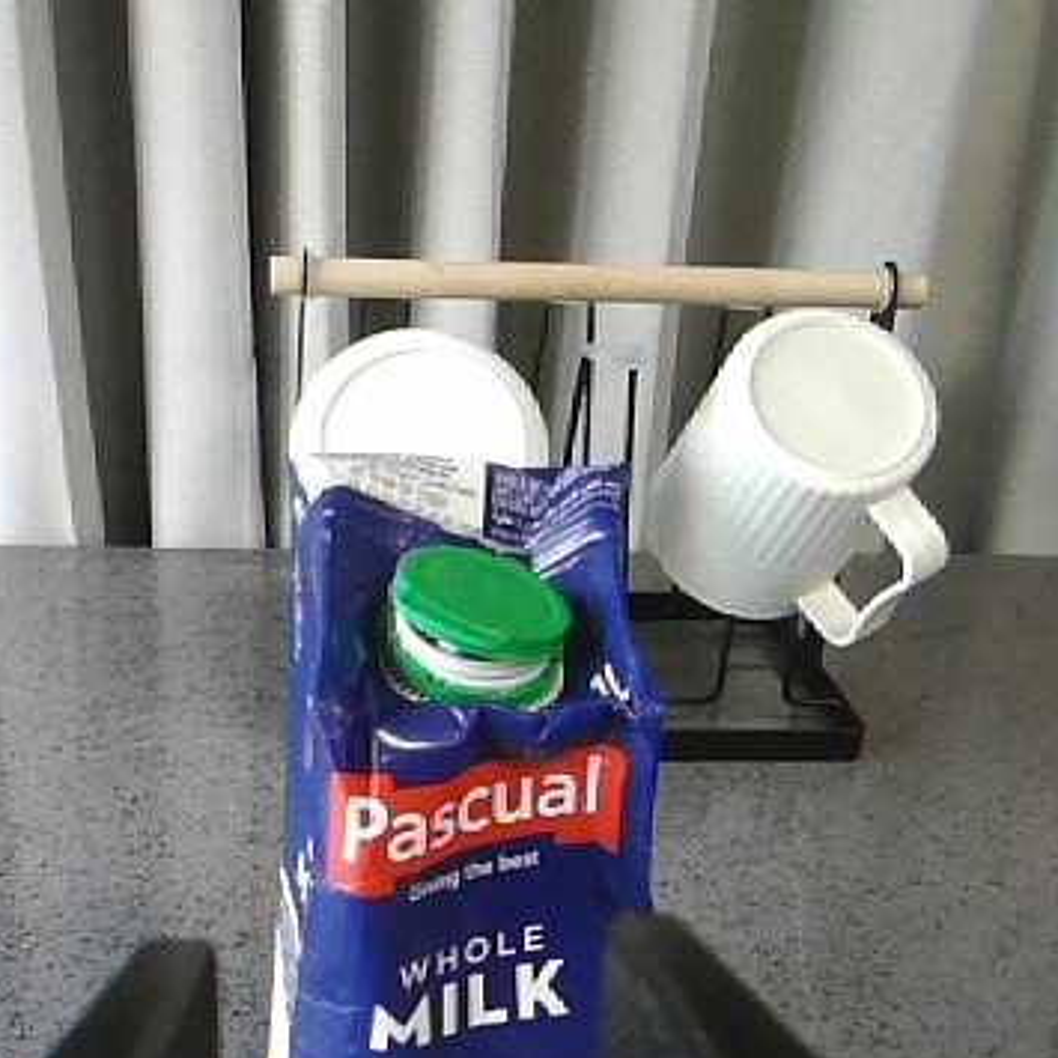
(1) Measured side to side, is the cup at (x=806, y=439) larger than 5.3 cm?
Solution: yes
